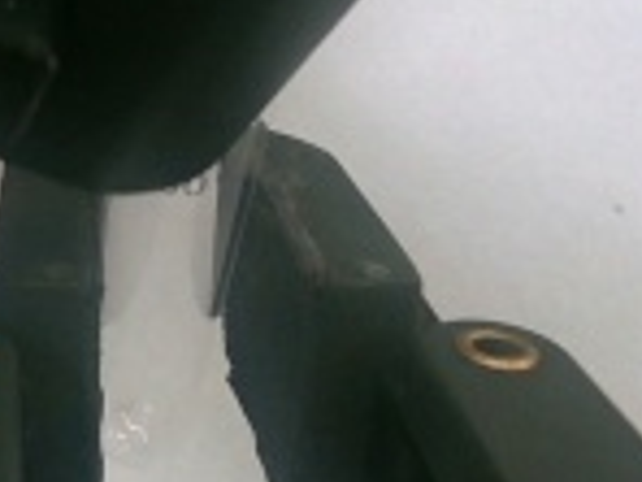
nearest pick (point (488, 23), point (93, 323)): point (93, 323)
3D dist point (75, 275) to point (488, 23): 7.3 inches
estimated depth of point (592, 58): 9.5 inches
